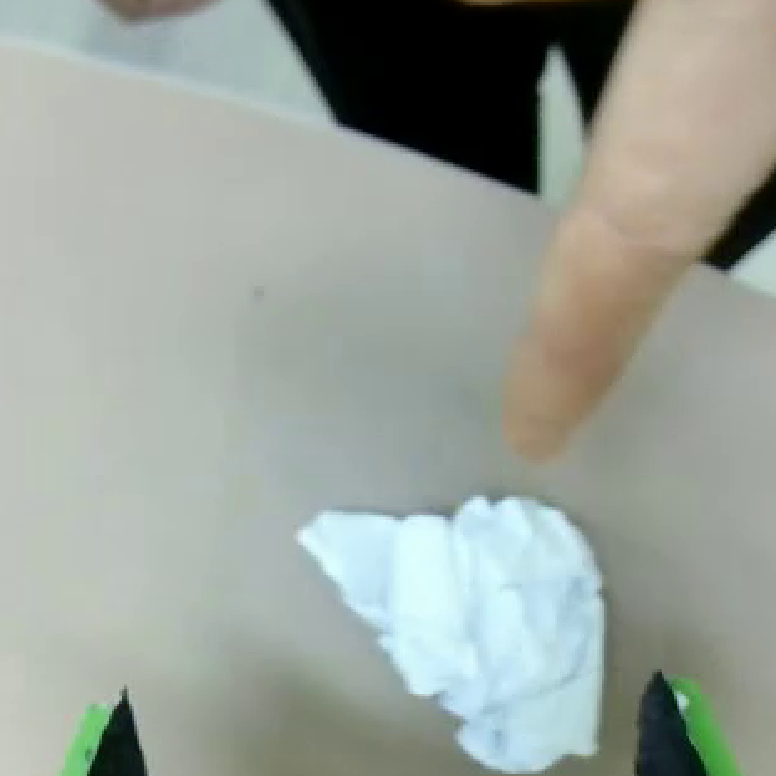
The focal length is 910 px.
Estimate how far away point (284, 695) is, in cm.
20.7
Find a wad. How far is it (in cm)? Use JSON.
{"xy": [473, 628], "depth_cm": 17.2}
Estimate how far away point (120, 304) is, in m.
0.22
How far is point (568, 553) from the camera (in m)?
0.17
